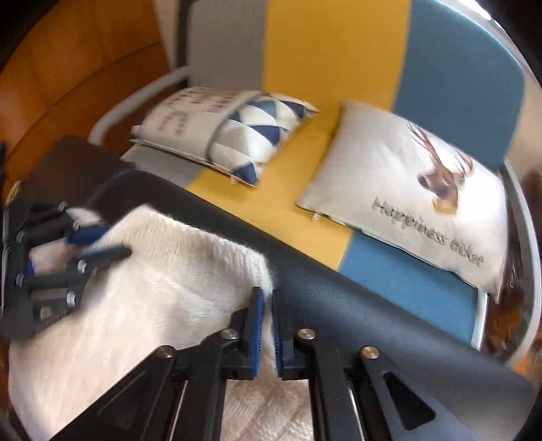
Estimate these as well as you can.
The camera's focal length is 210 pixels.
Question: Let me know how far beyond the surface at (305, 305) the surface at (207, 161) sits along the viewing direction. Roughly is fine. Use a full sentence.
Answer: The range offset of the surface at (207, 161) beyond the surface at (305, 305) is 30 cm.

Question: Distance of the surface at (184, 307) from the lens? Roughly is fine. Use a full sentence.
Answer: The surface at (184, 307) appears at a camera distance of 13 cm.

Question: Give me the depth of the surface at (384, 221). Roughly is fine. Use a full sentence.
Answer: In camera coordinates, the surface at (384, 221) has a depth of 33 cm.

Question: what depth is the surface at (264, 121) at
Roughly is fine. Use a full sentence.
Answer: The z-distance from the camera to the surface at (264, 121) is 44 cm.

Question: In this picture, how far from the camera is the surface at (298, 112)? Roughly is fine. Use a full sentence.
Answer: Seen from the camera, the surface at (298, 112) lies at a depth of 49 cm.

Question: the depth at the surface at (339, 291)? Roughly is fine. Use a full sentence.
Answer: Judging by eye, the surface at (339, 291) is 15 cm from the camera.

